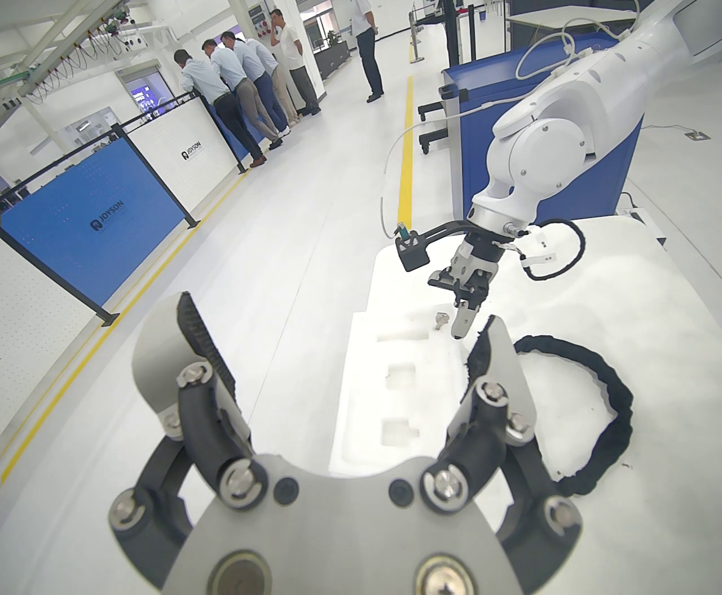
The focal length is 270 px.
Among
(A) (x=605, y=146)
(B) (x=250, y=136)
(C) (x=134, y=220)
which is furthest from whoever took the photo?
(B) (x=250, y=136)

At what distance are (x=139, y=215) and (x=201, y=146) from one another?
1.340 metres

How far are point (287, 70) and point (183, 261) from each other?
4382mm

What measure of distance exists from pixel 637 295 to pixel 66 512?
228.5cm

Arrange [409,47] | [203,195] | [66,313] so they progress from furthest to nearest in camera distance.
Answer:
[409,47] > [203,195] > [66,313]

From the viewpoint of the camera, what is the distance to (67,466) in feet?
4.483

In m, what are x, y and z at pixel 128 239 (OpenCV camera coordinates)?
(-2.112, -0.611, 2.539)

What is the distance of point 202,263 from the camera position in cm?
245.3

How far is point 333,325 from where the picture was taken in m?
1.458

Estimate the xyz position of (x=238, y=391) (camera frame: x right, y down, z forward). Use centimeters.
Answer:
(-54.2, 45.7, 136.1)

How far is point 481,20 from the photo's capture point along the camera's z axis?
440.5cm

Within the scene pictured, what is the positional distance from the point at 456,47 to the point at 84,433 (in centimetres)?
405.7

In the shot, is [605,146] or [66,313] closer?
[605,146]

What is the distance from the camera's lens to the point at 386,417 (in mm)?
410

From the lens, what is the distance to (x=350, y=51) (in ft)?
19.822

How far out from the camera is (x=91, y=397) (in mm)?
1685

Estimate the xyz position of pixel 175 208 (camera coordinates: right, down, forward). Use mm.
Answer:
(-1926, -1069, 2990)

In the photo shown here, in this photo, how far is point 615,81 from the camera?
23.5 cm

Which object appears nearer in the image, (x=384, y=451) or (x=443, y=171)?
(x=384, y=451)

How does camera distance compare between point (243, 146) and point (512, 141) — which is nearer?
point (512, 141)

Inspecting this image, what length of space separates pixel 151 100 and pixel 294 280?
5697 millimetres

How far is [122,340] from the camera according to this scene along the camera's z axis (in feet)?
6.646

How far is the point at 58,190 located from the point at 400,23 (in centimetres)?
676.7
